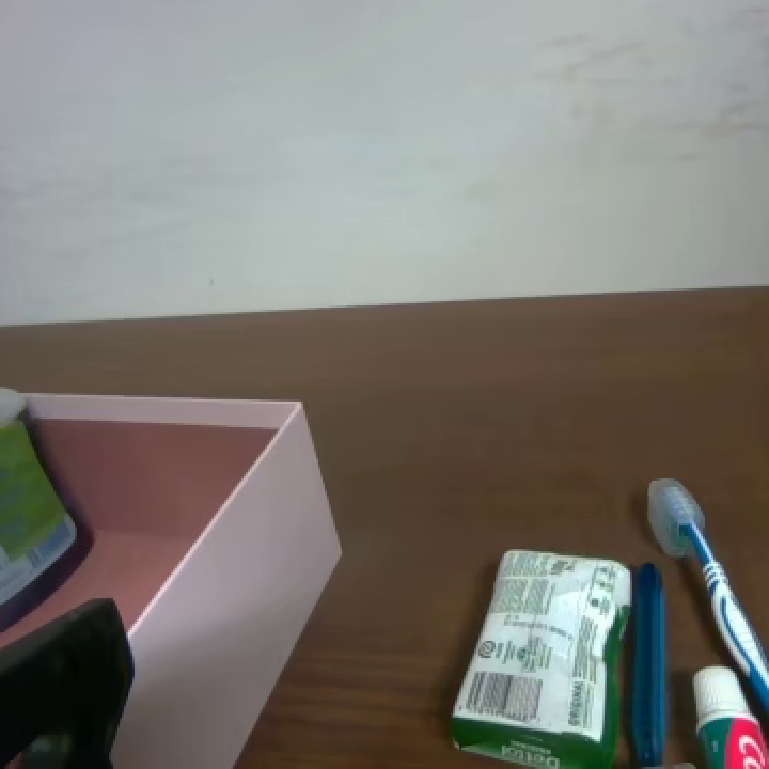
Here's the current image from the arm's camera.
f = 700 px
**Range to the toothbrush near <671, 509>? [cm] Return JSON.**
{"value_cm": 32.9}

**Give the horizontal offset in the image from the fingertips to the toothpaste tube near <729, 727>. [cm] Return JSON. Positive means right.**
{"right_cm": 8.9}

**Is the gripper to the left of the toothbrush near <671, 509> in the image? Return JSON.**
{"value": true}

